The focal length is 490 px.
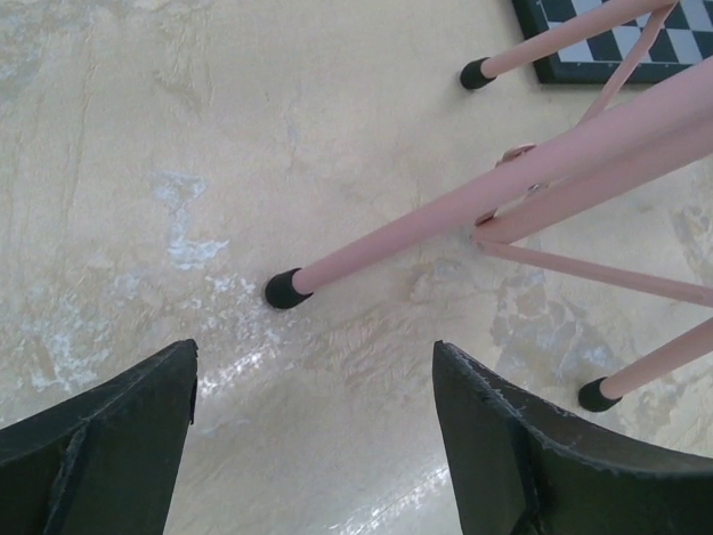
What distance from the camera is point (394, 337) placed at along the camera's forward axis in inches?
11.78

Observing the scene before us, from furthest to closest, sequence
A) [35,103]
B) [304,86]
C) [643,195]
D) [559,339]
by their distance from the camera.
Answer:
[643,195]
[559,339]
[304,86]
[35,103]

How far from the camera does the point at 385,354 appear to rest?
0.294 meters

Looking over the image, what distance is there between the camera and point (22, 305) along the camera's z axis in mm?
230

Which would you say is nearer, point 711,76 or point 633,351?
point 711,76

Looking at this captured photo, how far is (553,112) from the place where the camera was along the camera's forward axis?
40.3cm

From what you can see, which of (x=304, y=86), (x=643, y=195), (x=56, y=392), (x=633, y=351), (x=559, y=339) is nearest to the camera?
(x=56, y=392)

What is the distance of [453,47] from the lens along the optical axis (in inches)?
14.95

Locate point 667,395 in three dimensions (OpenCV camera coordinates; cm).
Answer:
(23.3, 9.6, 37.2)

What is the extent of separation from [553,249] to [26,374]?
33.8cm

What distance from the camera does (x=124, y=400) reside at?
96mm

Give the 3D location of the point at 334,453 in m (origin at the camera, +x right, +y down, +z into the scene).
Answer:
(-0.012, 0.102, 0.268)

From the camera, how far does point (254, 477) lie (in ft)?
0.819

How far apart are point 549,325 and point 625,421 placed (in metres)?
0.089

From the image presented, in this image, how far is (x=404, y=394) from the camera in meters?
0.292

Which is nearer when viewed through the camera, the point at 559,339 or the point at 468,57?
the point at 559,339

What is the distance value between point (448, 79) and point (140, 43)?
21.4cm

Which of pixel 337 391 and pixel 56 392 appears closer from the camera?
pixel 56 392

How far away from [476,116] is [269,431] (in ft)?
0.874

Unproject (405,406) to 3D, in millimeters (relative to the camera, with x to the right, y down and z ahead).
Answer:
(29, 82, 291)

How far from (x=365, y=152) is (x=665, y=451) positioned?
0.276 meters

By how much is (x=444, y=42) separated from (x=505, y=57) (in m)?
0.064

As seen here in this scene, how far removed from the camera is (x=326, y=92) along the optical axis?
326 millimetres
